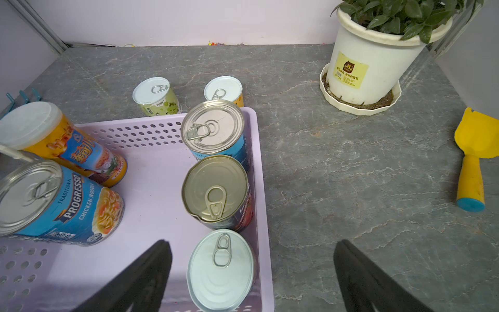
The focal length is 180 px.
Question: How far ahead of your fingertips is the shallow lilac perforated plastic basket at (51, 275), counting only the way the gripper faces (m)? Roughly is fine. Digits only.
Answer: 0.09

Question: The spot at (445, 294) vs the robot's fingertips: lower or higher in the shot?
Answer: lower

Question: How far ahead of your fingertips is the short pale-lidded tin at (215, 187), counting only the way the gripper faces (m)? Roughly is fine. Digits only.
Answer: 0.09

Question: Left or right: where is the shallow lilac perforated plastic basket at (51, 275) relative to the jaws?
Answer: left

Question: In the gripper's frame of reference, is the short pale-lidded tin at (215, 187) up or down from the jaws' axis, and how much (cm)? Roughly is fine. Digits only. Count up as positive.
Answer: -3

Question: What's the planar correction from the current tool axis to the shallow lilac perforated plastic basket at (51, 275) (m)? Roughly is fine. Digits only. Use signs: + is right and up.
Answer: (-0.29, -0.18)

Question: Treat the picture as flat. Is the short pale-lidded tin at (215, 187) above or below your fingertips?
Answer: above

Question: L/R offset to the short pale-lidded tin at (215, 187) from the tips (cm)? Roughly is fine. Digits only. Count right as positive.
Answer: -4

